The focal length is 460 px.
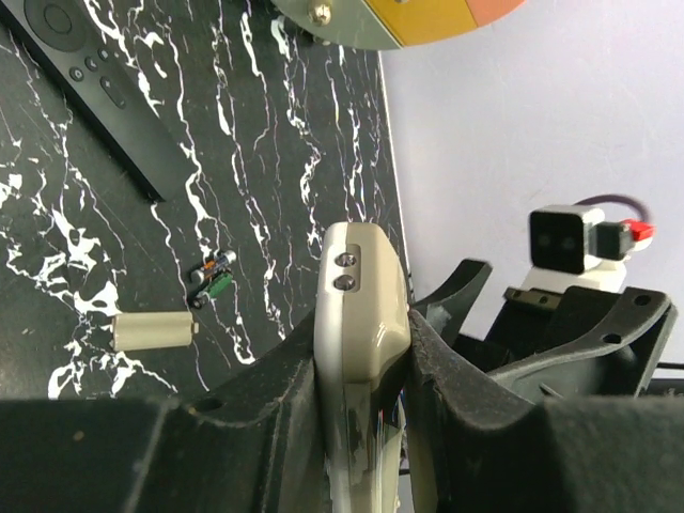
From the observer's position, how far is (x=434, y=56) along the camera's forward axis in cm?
69.2

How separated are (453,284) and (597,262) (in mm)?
92

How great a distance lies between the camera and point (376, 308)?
3.94 inches

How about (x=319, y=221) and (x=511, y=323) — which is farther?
(x=319, y=221)

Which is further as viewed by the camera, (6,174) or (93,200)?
(93,200)

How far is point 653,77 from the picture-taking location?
1.846 ft

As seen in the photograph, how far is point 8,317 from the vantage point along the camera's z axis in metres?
0.25

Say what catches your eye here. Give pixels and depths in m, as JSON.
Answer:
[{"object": "long black strip", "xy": [105, 91], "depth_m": 0.283}, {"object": "green battery", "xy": [220, 285], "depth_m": 0.369}]

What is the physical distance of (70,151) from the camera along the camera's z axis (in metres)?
0.28

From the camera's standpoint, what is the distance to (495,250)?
2.406 feet

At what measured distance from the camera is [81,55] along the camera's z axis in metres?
0.27

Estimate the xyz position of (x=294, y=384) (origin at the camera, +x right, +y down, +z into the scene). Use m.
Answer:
(-0.009, 0.024, 0.087)

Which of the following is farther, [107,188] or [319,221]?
[319,221]

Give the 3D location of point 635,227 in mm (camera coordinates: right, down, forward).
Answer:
(187, -19, 280)

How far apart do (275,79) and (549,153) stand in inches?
16.43

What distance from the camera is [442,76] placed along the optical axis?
0.69 metres

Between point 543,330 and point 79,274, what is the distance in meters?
0.28

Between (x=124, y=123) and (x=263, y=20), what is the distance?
0.673ft
